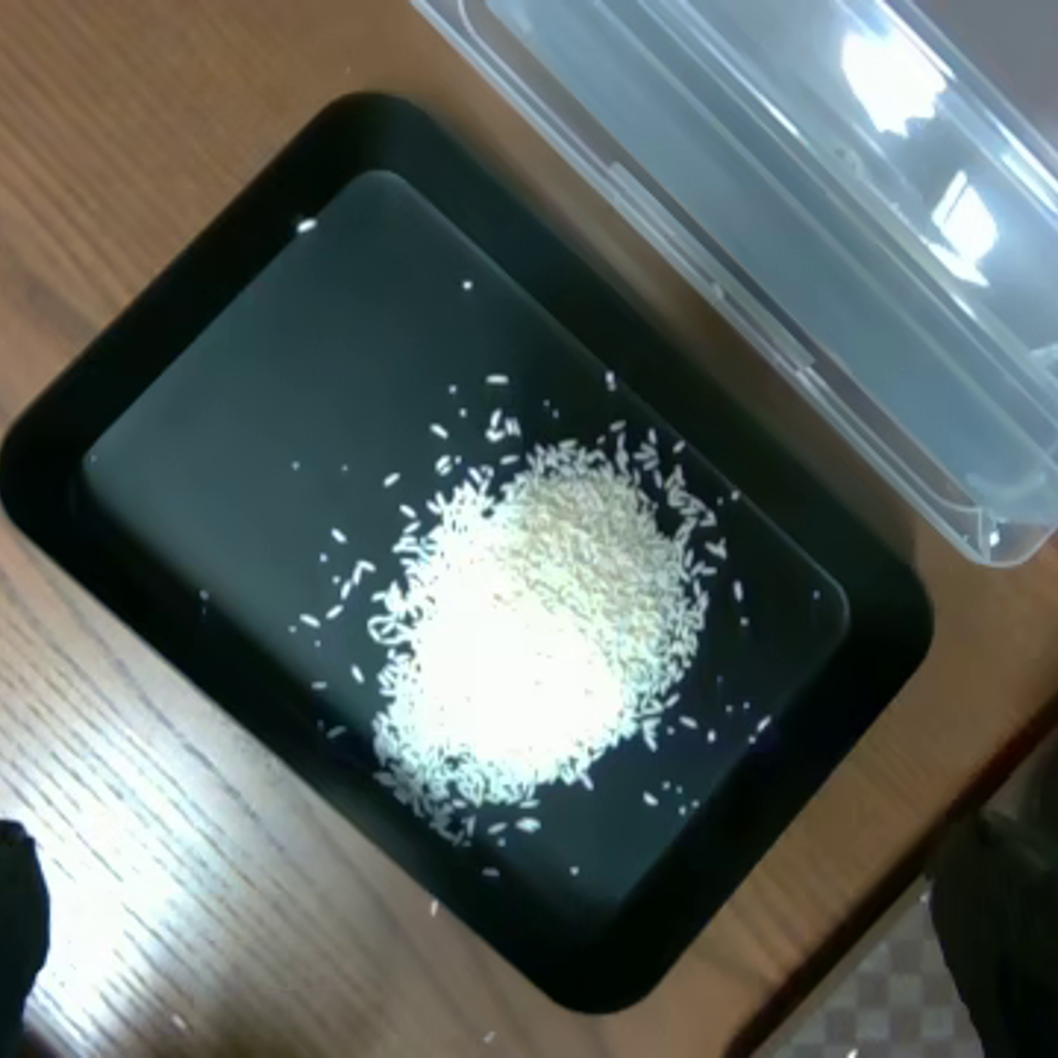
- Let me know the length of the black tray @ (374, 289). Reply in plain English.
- Physically, the black tray @ (374, 289) is about 11.3 inches in length.
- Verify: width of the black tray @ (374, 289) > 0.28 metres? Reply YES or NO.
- NO.
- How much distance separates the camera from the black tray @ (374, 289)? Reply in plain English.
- The depth of the black tray @ (374, 289) is 13.7 inches.
